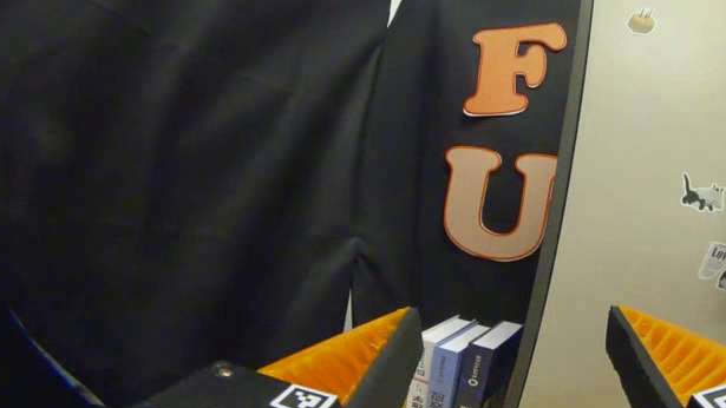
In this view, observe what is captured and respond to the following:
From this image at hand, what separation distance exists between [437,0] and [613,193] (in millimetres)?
1078

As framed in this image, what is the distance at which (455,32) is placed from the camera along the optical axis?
1.033 meters

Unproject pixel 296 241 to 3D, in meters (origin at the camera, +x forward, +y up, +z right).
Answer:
(1.002, -0.114, -0.180)

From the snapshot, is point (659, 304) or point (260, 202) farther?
point (260, 202)

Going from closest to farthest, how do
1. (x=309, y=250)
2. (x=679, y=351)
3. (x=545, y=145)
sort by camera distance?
1. (x=679, y=351)
2. (x=545, y=145)
3. (x=309, y=250)

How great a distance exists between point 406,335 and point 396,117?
40.23 inches

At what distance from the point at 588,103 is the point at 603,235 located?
0.582 ft

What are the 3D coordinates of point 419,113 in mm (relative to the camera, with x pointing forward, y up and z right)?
(1098, 306, 166)

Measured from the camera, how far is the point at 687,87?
0.284m

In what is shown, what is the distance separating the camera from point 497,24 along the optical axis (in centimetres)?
94.3

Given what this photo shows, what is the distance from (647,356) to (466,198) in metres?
0.917

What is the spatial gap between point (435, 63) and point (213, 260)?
886 mm

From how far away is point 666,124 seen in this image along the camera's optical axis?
30.3cm

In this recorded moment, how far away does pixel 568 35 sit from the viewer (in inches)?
31.67

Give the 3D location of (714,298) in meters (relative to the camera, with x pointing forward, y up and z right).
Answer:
(0.268, -0.148, 0.350)

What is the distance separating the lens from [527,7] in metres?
0.887

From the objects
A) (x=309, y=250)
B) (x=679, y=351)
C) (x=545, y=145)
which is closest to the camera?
(x=679, y=351)

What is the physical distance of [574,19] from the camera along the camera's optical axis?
795 millimetres

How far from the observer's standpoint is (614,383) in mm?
333

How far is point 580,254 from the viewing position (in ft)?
1.190

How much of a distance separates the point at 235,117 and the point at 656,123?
77.6 cm

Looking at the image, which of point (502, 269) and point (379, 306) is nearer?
point (502, 269)

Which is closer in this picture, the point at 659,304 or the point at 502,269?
the point at 659,304
